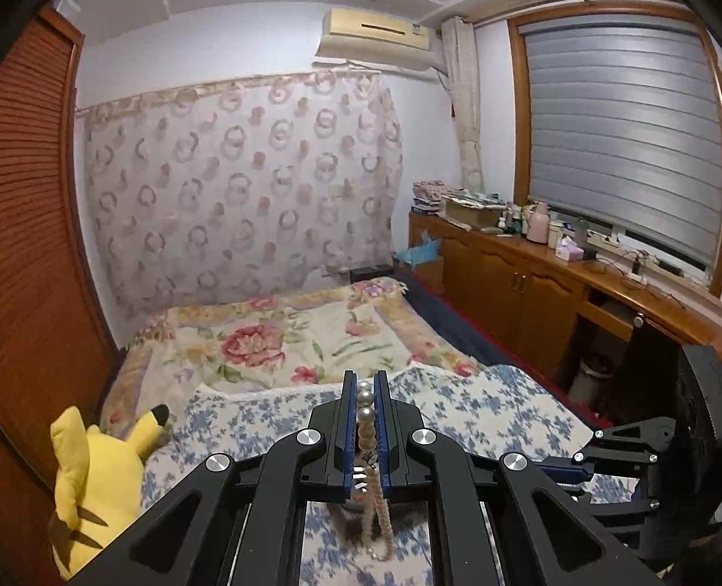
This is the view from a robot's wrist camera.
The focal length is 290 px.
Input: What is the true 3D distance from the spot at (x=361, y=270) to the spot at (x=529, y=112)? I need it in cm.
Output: 176 centimetres
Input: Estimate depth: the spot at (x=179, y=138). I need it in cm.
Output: 144 centimetres
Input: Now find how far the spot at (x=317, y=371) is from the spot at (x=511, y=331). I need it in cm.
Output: 118 centimetres
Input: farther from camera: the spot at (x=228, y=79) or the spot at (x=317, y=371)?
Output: the spot at (x=228, y=79)
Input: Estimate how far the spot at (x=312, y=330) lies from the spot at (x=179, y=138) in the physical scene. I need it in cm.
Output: 154 centimetres
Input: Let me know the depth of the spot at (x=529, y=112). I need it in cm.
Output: 149 centimetres
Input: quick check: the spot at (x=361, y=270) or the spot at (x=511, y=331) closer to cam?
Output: the spot at (x=511, y=331)
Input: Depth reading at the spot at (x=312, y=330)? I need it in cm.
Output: 118 centimetres
